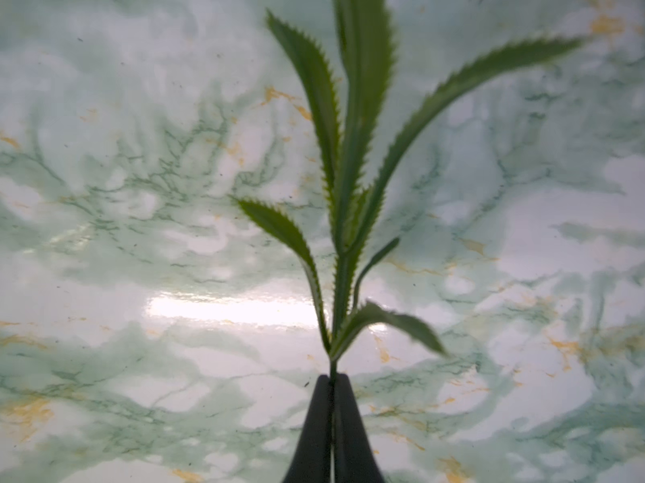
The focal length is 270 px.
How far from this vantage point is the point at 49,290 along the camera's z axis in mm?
141

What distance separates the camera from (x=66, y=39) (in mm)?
109

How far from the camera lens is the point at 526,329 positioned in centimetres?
14.8

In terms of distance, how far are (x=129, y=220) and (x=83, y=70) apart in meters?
0.060

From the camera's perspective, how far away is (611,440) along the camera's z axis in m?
0.172

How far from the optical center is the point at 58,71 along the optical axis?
112mm

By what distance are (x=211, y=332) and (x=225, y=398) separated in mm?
42

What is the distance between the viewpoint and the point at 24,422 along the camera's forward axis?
16.5 centimetres

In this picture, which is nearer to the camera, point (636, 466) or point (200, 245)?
point (200, 245)

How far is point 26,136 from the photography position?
0.392 feet

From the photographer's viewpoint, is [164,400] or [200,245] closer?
[200,245]

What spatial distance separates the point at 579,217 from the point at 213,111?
0.582ft

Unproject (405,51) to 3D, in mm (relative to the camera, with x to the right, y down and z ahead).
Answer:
(34, -73, 110)

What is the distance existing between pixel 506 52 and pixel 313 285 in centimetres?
12.8

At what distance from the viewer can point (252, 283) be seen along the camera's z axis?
140mm

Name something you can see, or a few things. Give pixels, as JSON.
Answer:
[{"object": "thin leafy stem", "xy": [344, 250]}]

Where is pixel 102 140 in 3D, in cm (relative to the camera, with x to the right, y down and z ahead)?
(-9.8, -4.2, 12.0)
